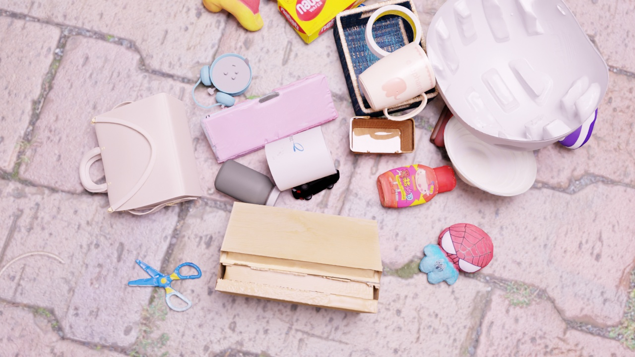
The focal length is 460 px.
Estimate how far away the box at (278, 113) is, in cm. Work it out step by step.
Opposite edges: (208, 141), (331, 94)
Real size ≈ 23.0 cm
Size in pixels = √((331 - 208)² + (141 - 94)²) = 132 px
Depth = focal length × real size / size in pixels = 460 × 23.0 / 132 = 80.2 cm
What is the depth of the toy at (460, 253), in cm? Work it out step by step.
Opposite edges: (420, 271), (488, 235)
Real size ≈ 13.4 cm
Size in pixels = √((488 - 420)² + (271 - 235)²) = 77 px
Depth = focal length × real size / size in pixels = 460 × 13.4 / 77 = 80.1 cm
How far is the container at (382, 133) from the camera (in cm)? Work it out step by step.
Opposite edges: (349, 135), (414, 135)
Real size ≈ 11.6 cm
Size in pixels = 414 - 349 = 65 px
Depth = focal length × real size / size in pixels = 460 × 11.6 / 65 = 82.1 cm
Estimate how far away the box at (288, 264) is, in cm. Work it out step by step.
Opposite edges: (220, 247), (382, 269)
Real size ≈ 26.4 cm
Size in pixels = √((382 - 220)² + (269 - 247)²) = 163 px
Depth = focal length × real size / size in pixels = 460 × 26.4 / 163 = 74.5 cm
